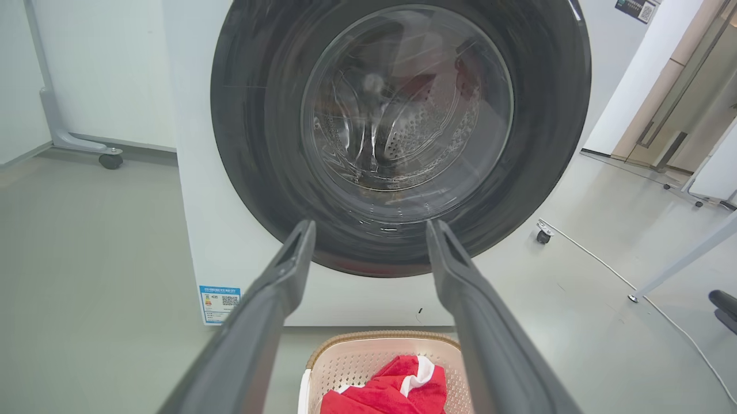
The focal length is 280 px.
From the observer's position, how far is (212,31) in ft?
0.937

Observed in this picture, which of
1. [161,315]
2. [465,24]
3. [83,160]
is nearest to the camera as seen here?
[465,24]

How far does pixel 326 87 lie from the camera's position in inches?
13.91

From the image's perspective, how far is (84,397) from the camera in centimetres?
42.5

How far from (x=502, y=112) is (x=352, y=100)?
21.1cm

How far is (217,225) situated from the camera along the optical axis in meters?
0.421

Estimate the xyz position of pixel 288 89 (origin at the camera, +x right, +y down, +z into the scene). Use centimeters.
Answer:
(-9.7, -15.3, 32.9)

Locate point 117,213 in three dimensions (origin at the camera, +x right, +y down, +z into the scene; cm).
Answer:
(-74.5, -1.5, 79.2)

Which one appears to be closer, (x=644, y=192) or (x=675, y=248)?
(x=675, y=248)

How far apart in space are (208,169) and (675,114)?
4928mm

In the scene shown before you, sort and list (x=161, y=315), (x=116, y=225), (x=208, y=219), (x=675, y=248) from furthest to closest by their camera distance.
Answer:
(x=675, y=248) > (x=116, y=225) > (x=161, y=315) > (x=208, y=219)

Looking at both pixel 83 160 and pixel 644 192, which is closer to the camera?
pixel 83 160

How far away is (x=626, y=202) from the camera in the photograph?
6.546ft

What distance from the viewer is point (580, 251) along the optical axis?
120.9 cm

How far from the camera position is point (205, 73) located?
0.305 m

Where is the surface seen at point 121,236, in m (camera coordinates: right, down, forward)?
(-0.668, 0.050, 0.724)

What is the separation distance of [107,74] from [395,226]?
111.9 cm

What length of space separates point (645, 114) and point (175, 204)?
4.770m

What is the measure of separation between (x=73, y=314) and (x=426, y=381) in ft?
2.325

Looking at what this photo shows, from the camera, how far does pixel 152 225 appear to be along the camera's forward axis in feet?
2.570

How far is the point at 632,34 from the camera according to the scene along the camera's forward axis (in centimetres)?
34.9

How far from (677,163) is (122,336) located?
207.37 inches

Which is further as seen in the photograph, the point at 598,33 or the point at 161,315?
the point at 161,315
